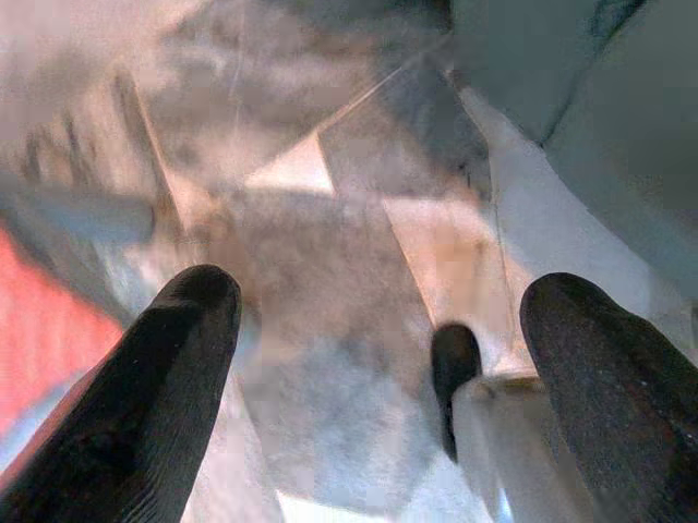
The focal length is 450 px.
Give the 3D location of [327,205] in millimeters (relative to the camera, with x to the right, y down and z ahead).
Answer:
(-38, -88, 683)

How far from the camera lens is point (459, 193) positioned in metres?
0.651

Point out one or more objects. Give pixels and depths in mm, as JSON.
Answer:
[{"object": "floor", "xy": [326, 284], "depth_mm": 671}]

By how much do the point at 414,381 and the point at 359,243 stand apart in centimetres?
21.7

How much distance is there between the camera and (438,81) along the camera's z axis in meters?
0.668

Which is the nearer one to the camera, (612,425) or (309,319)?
(612,425)

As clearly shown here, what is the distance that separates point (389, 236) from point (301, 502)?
0.410m

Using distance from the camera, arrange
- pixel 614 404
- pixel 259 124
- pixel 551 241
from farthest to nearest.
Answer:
1. pixel 259 124
2. pixel 551 241
3. pixel 614 404

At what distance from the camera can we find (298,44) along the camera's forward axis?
717 mm

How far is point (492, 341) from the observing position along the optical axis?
62.5 centimetres

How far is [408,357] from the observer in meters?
0.642

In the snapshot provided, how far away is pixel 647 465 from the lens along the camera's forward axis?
62 millimetres

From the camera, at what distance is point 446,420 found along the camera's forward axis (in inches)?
24.52

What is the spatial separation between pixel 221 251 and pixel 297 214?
5.33 inches

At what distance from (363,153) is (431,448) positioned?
1.449 ft

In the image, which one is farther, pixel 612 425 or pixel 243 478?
pixel 243 478

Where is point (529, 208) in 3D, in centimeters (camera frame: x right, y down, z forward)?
(25.2, -7.7, 63.3)

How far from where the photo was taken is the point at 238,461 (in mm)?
669
